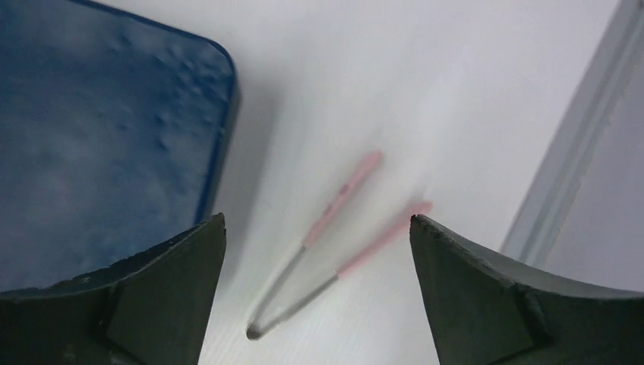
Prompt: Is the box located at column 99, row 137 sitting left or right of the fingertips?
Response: Left

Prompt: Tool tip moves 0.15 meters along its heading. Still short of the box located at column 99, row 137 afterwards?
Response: No

